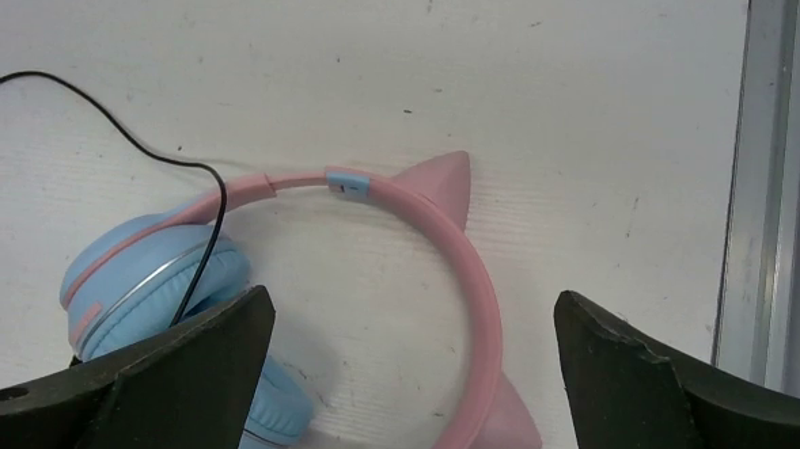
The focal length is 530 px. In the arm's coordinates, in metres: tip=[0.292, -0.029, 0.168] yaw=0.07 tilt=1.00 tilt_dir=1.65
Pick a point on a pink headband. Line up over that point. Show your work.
Pink headband: pixel (469, 274)
Spot straight below the gripper: (428, 303)
Offset right in the picture ≈ 0.022 m
Offset up in the picture ≈ 0.015 m
Picture right, in the arm's axes = (cos(yaw), sin(yaw)) = (cos(0.07), sin(0.07)) = (0.998, 0.070)
Picture up, in the arm's axes = (-sin(yaw), cos(yaw)) = (-0.070, 0.998)
Move = offset right × picture right + offset up × picture up = 0.022 × (0.998, 0.070) + 0.015 × (-0.070, 0.998) = (0.021, 0.017) m
New position = tip + move = (0.292, -0.029) + (0.021, 0.017) = (0.313, -0.012) m
Length of the move = √(0.021² + 0.017²) = 0.027 m
Lined up already (within 0.02 m)? 0.027 ≥ 0.02, so no
